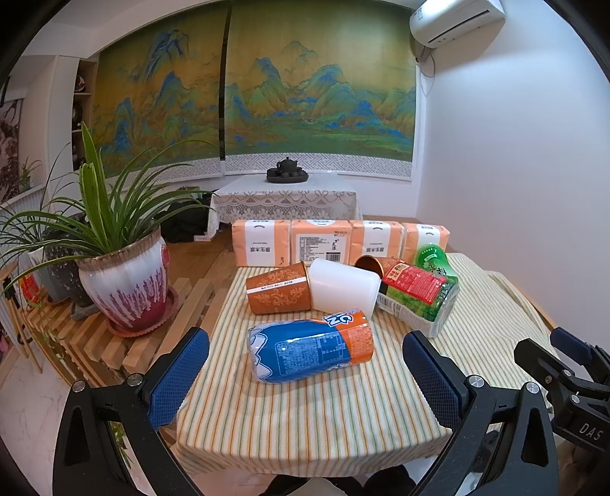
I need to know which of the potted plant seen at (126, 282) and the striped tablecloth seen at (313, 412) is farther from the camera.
The potted plant.
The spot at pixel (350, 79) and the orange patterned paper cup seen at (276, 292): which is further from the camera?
The spot at pixel (350, 79).
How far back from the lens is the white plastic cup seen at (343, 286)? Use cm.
30.5 cm.
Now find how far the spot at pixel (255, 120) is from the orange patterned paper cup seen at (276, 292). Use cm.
166.7 cm.
